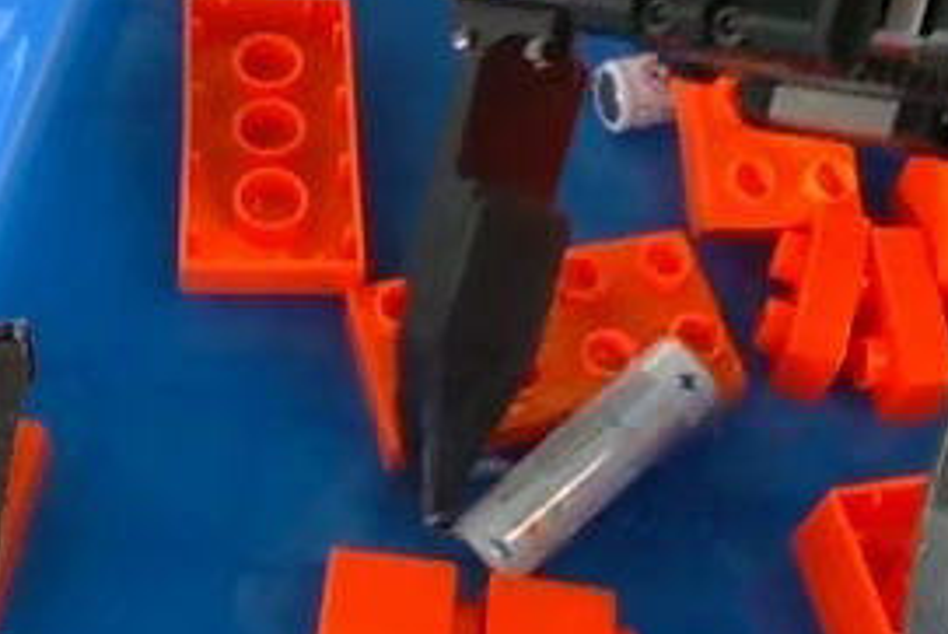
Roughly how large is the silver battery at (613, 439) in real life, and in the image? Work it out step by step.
Physical size ≈ 4.4 cm
Edges: (482, 558), (698, 364)
Size in the image = √((698 − 482)² + (558 − 364)²) = 290 px
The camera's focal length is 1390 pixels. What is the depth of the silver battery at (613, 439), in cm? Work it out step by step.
Depth = focal length × physical size / size in the image = 1390 × 4.4 / 290 = 21.1 cm
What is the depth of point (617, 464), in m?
0.203
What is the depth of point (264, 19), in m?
0.247
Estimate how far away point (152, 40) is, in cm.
25.5
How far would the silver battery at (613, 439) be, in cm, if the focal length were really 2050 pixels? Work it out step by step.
Depth = focal length × physical size / size in the image = 2050 × 4.4 / 290 = 31.1 cm
